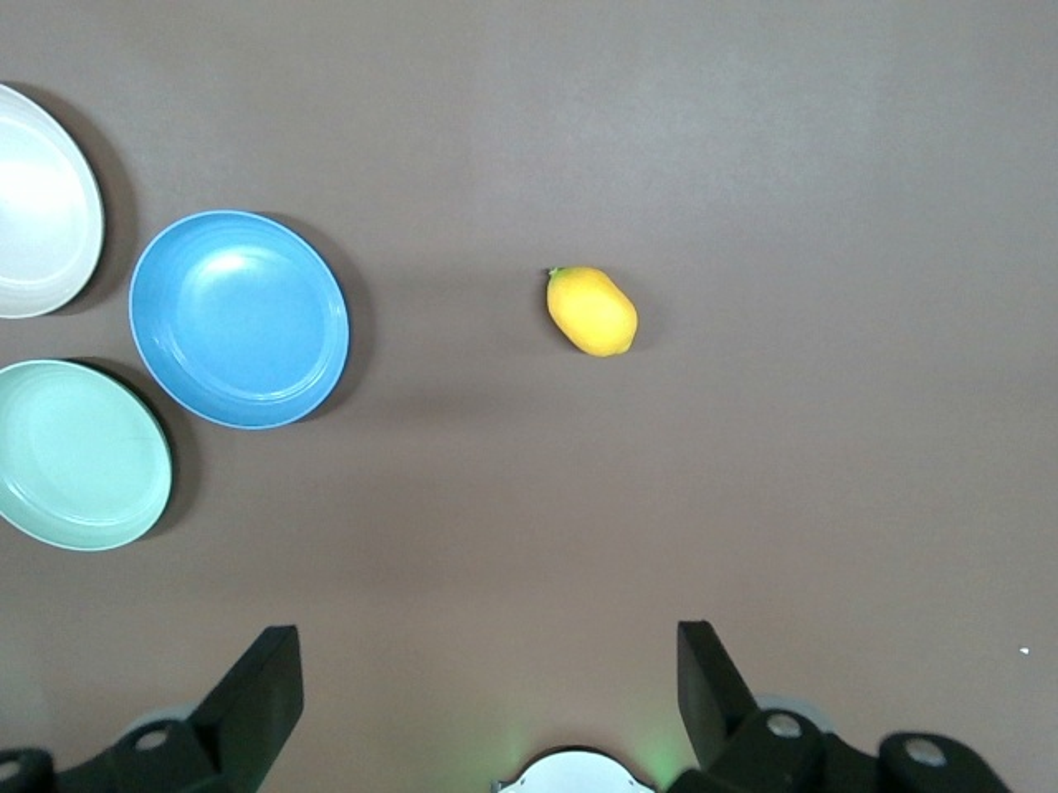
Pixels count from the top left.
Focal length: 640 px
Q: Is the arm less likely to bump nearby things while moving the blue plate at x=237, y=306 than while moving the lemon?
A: no
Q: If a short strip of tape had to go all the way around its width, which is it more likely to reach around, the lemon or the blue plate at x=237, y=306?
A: the lemon
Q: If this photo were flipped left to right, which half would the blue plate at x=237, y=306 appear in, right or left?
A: right
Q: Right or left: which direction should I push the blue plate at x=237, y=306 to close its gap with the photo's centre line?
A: right
